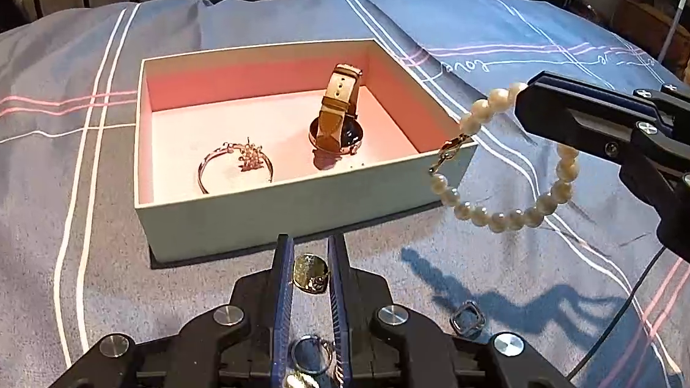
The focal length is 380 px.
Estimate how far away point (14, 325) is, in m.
0.133
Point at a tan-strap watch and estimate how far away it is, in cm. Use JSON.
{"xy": [338, 121], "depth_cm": 24.1}
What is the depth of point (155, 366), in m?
0.065
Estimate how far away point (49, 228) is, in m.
0.181
